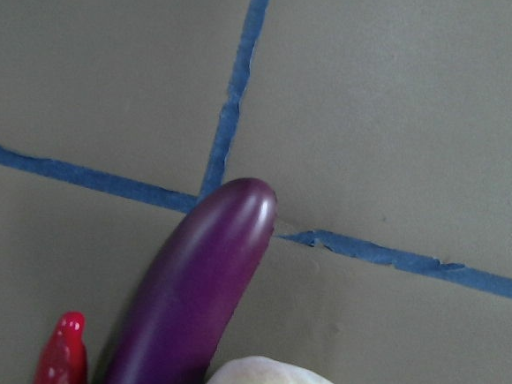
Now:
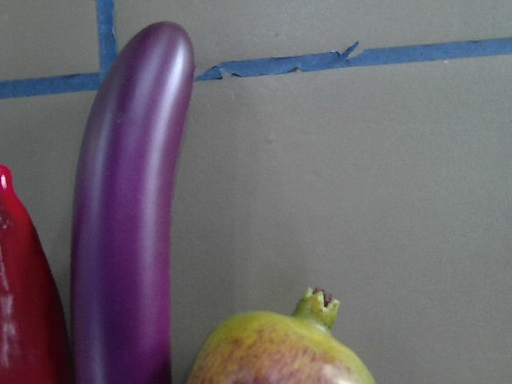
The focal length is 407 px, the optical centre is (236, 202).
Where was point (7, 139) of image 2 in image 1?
[89, 234]
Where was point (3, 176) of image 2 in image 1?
[77, 323]
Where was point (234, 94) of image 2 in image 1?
[319, 268]
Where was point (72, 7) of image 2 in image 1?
[194, 118]
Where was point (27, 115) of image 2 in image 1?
[115, 216]
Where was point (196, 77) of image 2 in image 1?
[289, 236]
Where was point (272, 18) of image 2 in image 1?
[386, 200]
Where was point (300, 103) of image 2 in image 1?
[381, 301]
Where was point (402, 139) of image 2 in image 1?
[468, 375]
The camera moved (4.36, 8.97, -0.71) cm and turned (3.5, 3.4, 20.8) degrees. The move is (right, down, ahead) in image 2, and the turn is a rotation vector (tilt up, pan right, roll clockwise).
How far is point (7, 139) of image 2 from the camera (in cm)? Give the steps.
In image 1: (89, 234)
Lens distortion: small
With the camera's turn undone = (89, 234) rotated by (-3.5, -3.4, -20.8) degrees = (86, 316)
Disparity in y = 316 - 139 = 177 px
Pixels from centre = 316 - 202 = 114 px
Depth = (focal length · move down - pixels from centre · move ahead) / disparity = (407 · 8.97 - 114 · (-0.71)) / 177 = (3650.79 - (-80.94)) / 177 = 3731.73 / 177 = 21.1 cm
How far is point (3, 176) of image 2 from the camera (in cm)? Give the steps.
In image 1: (77, 323)
Lens distortion: small
With the camera's turn undone = (77, 323) rotated by (-3.5, -3.4, -20.8) degrees = (106, 409)
Disparity in y = 409 - 176 = 233 px
Pixels from centre = 409 - 202 = 207 px
Depth = (focal length · move down - pixels from centre · move ahead) / disparity = (407 · 8.97 - 207 · (-0.71)) / 233 = (3650.79 - (-146.97)) / 233 = 3797.76 / 233 = 16.3 cm
